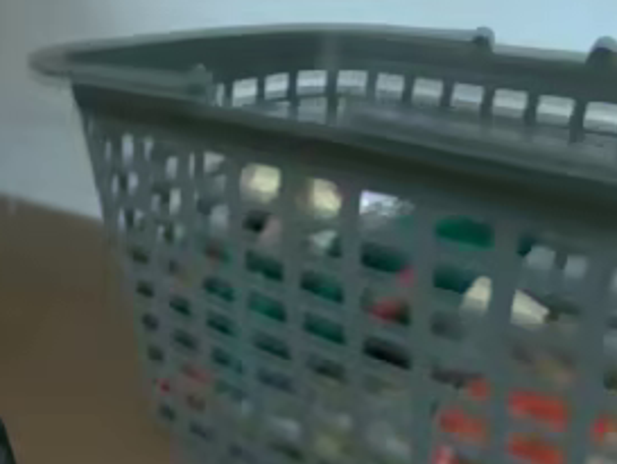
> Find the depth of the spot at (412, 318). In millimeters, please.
315 mm
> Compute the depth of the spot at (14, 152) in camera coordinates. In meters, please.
1.065 m
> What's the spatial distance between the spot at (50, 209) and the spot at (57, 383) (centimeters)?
45.4 cm
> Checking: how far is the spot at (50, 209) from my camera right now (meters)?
1.036 m
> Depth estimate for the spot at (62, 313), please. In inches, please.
29.6 in
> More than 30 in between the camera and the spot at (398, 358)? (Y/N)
N
